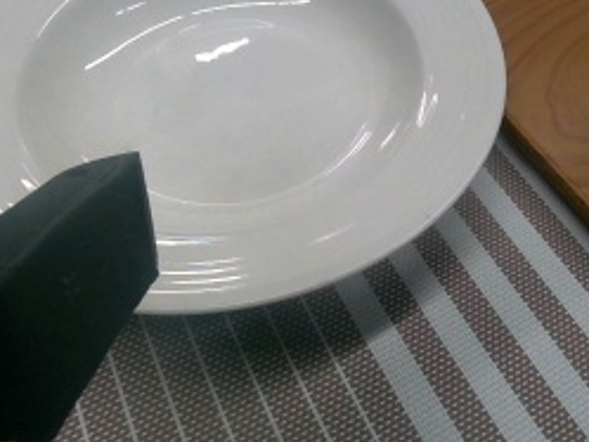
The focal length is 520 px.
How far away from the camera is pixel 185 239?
0.171m

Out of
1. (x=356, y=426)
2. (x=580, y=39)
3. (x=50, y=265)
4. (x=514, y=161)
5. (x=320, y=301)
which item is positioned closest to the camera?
(x=50, y=265)

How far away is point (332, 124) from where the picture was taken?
0.213 meters

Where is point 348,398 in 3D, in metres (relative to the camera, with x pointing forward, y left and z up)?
(0.161, -0.017, -0.056)

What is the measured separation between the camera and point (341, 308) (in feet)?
0.580

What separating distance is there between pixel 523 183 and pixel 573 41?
9.0 cm

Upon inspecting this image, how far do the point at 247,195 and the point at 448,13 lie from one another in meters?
0.112

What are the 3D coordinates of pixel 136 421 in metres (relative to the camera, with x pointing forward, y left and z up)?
(0.164, 0.047, -0.061)

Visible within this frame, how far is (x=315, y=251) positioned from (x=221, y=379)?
0.052 meters

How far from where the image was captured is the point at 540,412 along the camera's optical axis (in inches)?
5.99

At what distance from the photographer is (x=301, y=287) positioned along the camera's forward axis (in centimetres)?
14.5

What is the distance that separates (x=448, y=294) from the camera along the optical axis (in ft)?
0.575

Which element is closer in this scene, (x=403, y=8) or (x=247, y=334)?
(x=247, y=334)

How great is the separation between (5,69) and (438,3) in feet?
0.561

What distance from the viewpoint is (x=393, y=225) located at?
0.155 meters

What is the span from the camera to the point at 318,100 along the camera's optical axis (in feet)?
0.724

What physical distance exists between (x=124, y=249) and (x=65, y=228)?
13mm

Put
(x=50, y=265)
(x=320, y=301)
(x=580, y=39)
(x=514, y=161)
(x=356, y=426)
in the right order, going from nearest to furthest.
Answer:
(x=50, y=265) < (x=356, y=426) < (x=320, y=301) < (x=514, y=161) < (x=580, y=39)

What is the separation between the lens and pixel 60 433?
165 mm

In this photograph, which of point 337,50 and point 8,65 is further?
point 337,50

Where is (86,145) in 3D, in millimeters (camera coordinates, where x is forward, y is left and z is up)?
(214, 80, 30)

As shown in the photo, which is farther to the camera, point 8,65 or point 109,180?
point 8,65

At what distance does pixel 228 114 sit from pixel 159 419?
0.120 m
